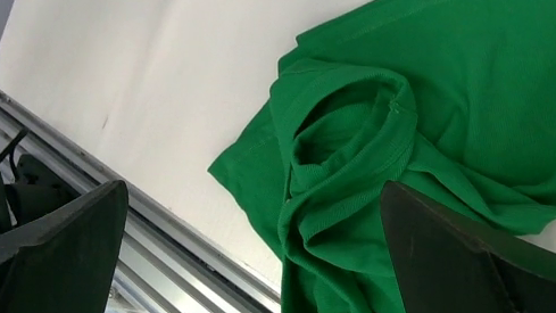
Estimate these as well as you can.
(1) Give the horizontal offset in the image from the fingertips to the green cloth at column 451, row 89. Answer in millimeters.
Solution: Roughly 141 mm to the right for the green cloth at column 451, row 89.
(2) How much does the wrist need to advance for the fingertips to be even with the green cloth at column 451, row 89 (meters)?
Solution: Something like 0.147 m.
